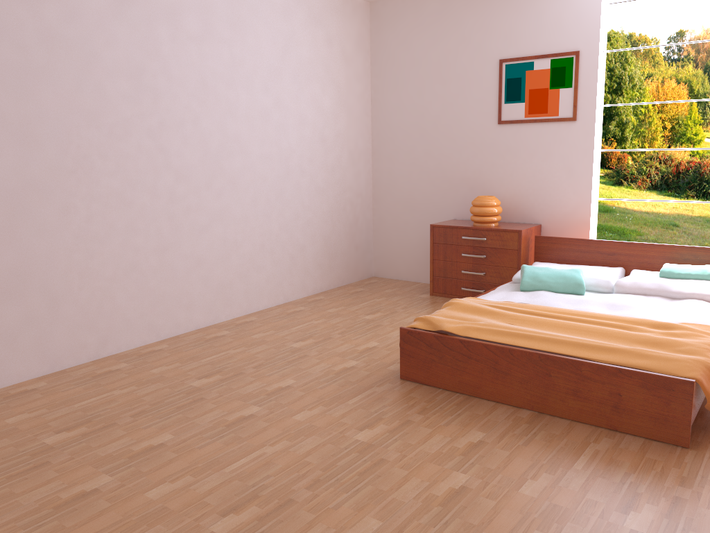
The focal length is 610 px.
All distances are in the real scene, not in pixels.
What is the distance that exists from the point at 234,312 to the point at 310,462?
2368mm

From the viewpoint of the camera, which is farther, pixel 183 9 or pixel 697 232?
pixel 697 232

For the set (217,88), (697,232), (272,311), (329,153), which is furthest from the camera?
(697,232)

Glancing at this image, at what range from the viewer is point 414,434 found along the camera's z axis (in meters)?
2.74

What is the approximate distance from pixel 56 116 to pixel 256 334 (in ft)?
6.07

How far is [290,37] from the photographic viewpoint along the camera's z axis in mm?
4919

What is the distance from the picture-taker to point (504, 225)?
16.4 feet

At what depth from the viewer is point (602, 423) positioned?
276cm

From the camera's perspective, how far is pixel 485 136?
523cm

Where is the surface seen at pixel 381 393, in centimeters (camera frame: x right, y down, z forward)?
(14, 66, 321)

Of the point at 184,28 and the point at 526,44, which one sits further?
the point at 526,44

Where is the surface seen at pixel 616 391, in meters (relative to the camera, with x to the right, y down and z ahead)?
(1.15, 0.55, 2.70)

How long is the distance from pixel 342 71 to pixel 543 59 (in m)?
1.72

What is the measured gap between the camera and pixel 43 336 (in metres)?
3.55

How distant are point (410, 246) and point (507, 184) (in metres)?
1.13

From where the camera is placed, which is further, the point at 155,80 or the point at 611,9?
the point at 611,9

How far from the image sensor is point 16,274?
134 inches

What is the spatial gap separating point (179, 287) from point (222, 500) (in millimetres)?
2275

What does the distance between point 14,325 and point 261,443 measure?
5.61ft

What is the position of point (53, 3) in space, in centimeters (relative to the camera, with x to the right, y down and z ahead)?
(-167, -146, 341)

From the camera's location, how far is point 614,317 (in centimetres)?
328

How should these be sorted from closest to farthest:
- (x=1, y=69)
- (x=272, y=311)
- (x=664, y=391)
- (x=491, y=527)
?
(x=491, y=527) → (x=664, y=391) → (x=1, y=69) → (x=272, y=311)

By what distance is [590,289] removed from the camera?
4.09 metres
